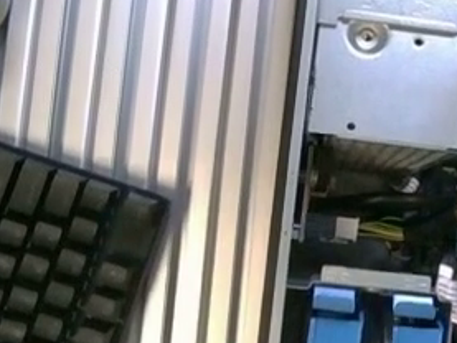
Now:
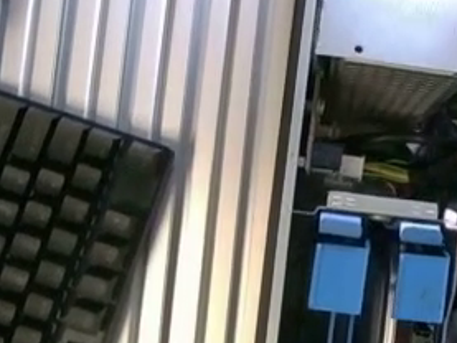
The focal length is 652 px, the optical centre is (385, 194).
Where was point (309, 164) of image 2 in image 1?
[303, 235]
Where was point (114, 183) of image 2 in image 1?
[111, 235]
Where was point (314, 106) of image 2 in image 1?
[307, 176]
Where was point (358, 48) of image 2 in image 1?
[351, 125]
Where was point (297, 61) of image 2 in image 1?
[290, 140]
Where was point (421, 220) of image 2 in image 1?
[414, 292]
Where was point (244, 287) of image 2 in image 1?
[241, 333]
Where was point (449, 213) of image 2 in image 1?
[443, 271]
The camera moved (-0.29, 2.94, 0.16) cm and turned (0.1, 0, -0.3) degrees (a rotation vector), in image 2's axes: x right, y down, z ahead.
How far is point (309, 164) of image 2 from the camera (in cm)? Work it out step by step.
Same point in image 1: (303, 235)
Lens distortion: small
Corrected for the turn = (303, 235) rotated by (-0.1, 0, 0.3) degrees = (303, 236)
Disparity in y = 236 − 164 = 72 px
Pixels from centre = 236 − 194 = 42 px
Depth = (focal length × move down − pixels from centre × move ahead) ÷ disparity = (652 × 2.94 − 42 × 0.16) ÷ 72 = (1916.88 − 6.72) ÷ 72 = 1910.16 ÷ 72 = 26.5 cm
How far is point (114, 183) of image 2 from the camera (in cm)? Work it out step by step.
Same point in image 1: (111, 235)
Lens distortion: small
Corrected for the turn = (111, 235) rotated by (-0.1, 0, 0.3) degrees = (111, 235)
Disparity in y = 235 − 183 = 52 px
Pixels from centre = 235 − 194 = 41 px
Depth = (focal length × move down − pixels from centre × move ahead) ÷ disparity = (652 × 2.94 − 41 × 0.16) ÷ 52 = (1916.88 − 6.56) ÷ 52 = 1910.32 ÷ 52 = 36.7 cm
